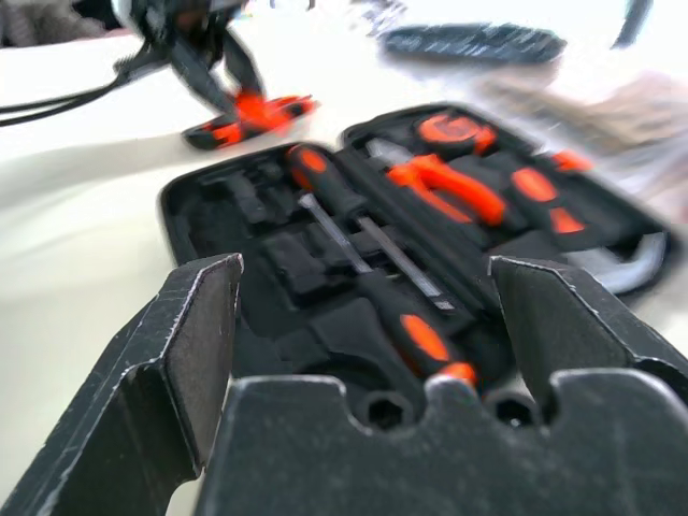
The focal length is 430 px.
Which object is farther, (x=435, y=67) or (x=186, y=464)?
(x=435, y=67)

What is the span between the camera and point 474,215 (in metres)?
0.28

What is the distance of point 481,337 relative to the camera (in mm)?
221

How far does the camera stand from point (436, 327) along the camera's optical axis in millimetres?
220

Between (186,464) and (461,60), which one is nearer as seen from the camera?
(186,464)

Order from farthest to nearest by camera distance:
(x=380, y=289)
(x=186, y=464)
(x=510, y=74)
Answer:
(x=510, y=74) > (x=380, y=289) > (x=186, y=464)

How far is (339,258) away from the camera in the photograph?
9.82 inches

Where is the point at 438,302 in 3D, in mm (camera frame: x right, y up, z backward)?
(54, -27, -232)

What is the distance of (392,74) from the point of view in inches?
21.13

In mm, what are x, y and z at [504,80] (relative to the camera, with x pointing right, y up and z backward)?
(186, 195, -475)

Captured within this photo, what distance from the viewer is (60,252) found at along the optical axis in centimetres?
30.1

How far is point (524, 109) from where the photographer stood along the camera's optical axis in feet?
1.46

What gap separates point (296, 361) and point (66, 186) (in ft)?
0.93

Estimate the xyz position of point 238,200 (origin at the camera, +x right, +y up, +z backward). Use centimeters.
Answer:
(-7.2, 3.7, -29.9)

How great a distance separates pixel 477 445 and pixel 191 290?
0.05 meters

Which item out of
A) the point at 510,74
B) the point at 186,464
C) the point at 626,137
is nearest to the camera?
the point at 186,464

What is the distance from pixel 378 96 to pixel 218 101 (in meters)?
0.21

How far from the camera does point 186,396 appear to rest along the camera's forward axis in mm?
62

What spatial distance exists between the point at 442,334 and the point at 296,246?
0.344 feet

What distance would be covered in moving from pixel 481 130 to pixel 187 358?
349 millimetres

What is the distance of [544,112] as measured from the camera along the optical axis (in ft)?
1.43

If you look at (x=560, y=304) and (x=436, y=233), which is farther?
(x=436, y=233)

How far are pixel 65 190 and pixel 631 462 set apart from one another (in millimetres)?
412
